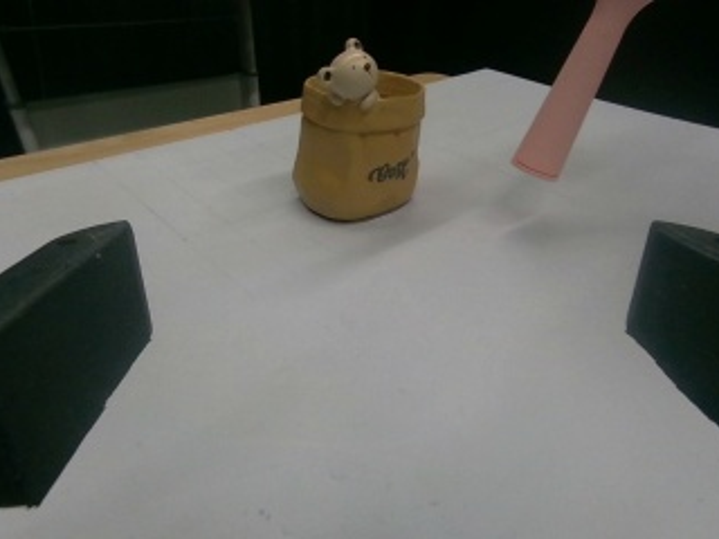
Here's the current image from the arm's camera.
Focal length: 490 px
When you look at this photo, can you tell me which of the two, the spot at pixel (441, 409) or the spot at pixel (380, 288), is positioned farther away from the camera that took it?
the spot at pixel (380, 288)
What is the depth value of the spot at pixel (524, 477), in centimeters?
~17.3 cm
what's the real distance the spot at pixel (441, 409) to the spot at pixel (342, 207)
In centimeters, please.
~15.3 cm
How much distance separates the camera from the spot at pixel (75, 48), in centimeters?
~147.3 cm
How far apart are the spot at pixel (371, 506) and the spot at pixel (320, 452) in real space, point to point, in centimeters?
~2.7 cm
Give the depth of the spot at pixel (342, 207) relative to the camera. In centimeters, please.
~30.7 cm
